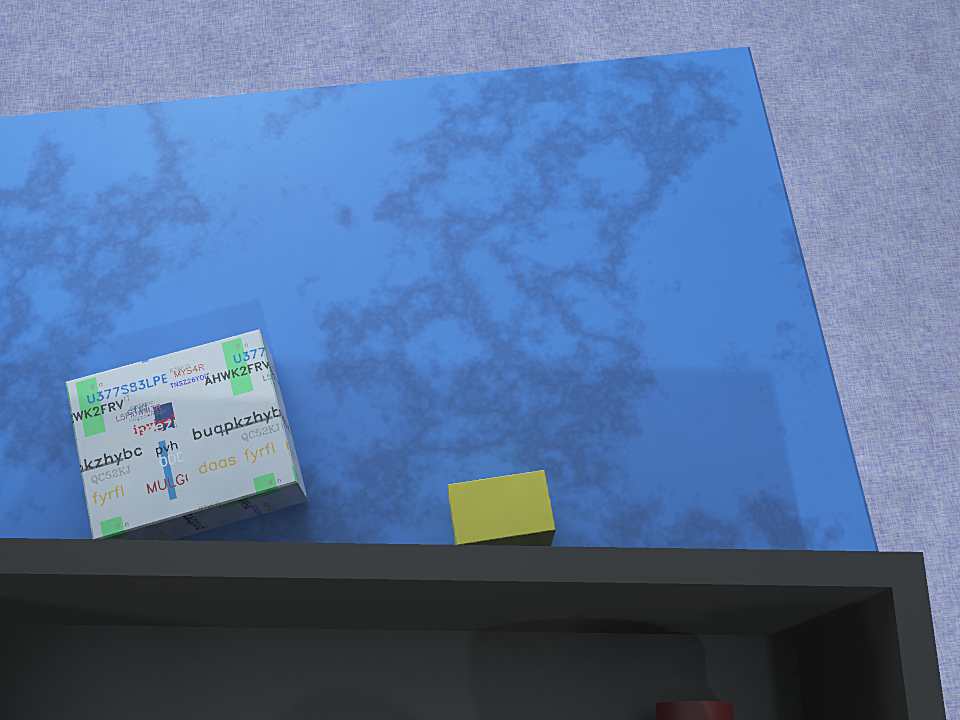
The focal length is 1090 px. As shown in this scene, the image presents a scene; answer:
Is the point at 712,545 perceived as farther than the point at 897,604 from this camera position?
Yes

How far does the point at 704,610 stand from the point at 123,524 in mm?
240

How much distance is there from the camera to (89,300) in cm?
53.0

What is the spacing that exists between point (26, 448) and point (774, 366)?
352 mm

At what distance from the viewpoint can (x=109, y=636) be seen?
467 millimetres

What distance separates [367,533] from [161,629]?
0.318 ft

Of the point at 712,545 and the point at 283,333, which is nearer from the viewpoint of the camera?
the point at 712,545

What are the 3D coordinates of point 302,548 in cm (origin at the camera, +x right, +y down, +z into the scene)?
(-5.9, 6.3, 36.3)

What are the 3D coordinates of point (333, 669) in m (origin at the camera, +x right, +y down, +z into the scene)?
(-0.062, 0.132, 0.462)

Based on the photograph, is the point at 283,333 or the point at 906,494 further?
the point at 906,494

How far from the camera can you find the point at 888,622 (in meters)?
0.362

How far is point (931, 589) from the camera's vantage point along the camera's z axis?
1244mm

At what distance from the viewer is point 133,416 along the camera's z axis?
1.553ft

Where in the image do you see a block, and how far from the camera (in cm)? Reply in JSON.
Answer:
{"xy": [502, 511], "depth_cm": 45.8}

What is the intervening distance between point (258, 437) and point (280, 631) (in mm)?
84

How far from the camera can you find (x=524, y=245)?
542mm

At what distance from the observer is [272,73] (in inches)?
59.39

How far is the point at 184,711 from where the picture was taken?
17.92 inches
